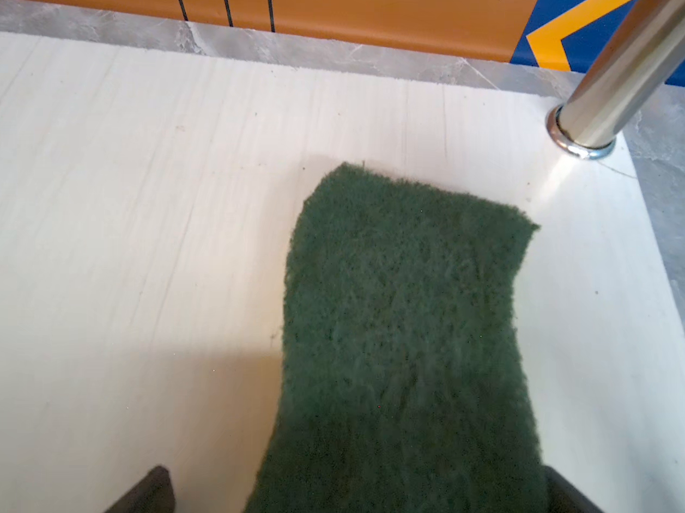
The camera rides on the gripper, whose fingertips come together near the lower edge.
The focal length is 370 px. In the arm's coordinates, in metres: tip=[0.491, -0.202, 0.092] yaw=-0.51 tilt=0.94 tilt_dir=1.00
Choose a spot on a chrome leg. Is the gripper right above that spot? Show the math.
Chrome leg: pixel (636, 62)
Spot straight below the gripper: (346, 490)
Error right in the picture ≈ 0.099 m
Error up in the picture ≈ 0.125 m
Picture right, in the arm's axes = (cos(yaw), sin(yaw)) = (cos(-0.51), sin(-0.51)) = (0.873, -0.488)
Picture up, in the arm's axes = (-sin(yaw), cos(yaw)) = (0.488, 0.873)
Move = error right · picture right + error up · picture up = 0.099 · (0.873, -0.488) + 0.125 · (0.488, 0.873) = (0.147, 0.061) m
Goal = tip + move = (0.491, -0.202) + (0.147, 0.061) = (0.638, -0.141) m
Length of the move = √(0.147² + 0.061²) = 0.159 m
Lined up (within 0.02 m)? 0.159 ≥ 0.02, so no
